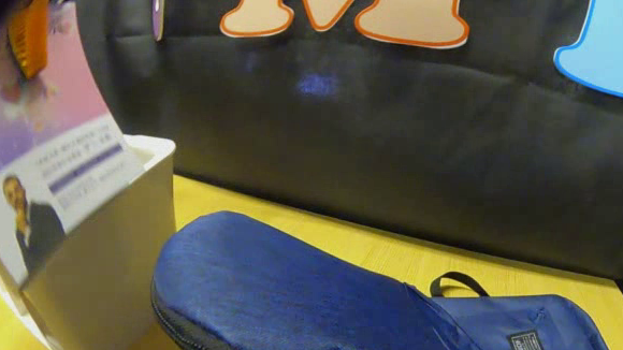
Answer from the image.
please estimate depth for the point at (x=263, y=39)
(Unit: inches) 20.5 in
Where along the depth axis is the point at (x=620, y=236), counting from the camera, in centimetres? 37.1 cm
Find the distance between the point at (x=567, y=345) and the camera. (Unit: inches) 8.0 in
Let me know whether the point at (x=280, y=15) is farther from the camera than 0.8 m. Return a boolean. false
